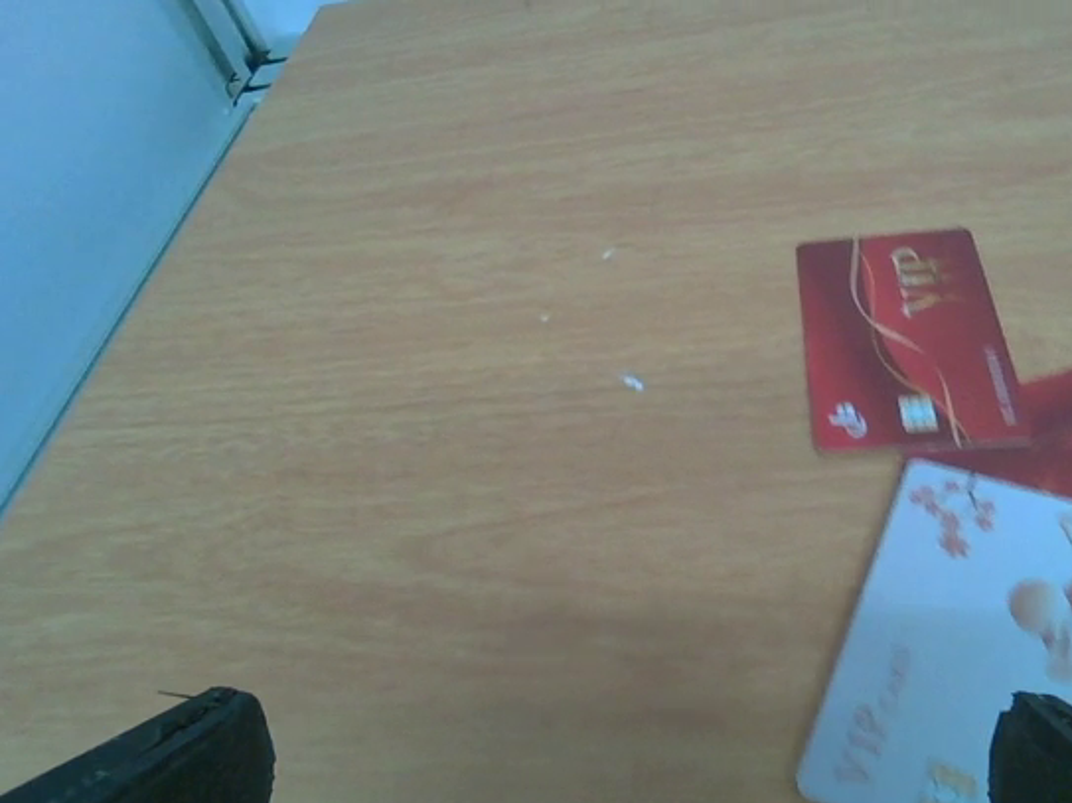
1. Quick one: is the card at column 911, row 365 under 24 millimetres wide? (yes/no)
No
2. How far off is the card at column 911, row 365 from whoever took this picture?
Roughly 215 millimetres
